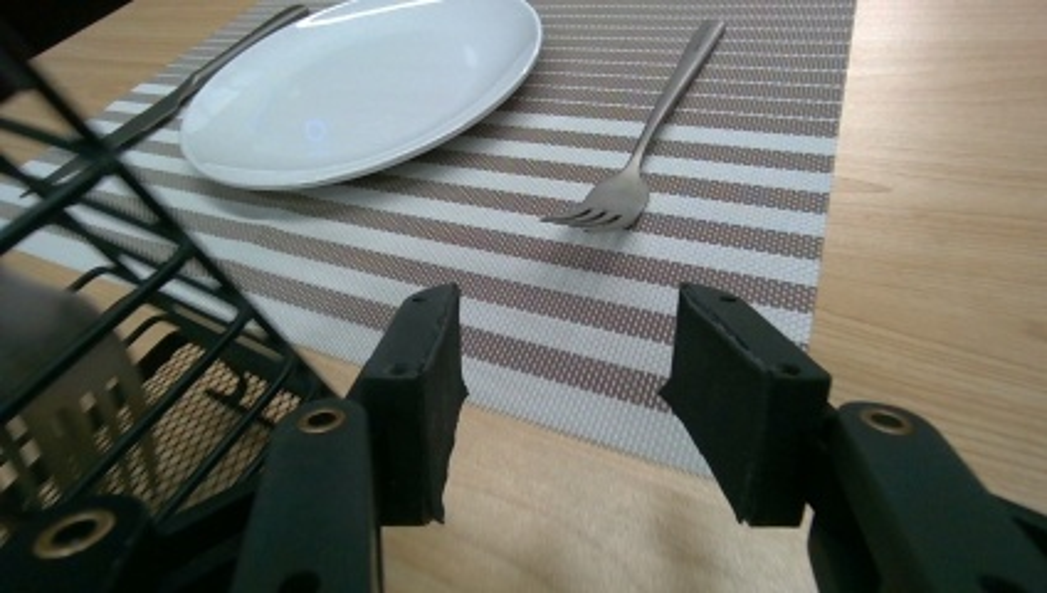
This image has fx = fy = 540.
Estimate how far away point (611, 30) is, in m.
0.30
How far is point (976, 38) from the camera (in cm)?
23.3
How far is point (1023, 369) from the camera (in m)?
0.14
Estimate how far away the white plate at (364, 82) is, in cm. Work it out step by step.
Actual size ≈ 19.3 cm
Edge pixels: (184, 145), (540, 26)
Apparent size = √((540 - 184)² + (145 - 26)²) = 375 px
Depth = focal length × actual size / apparent size = 540 × 19.3 / 375 = 27.8 cm
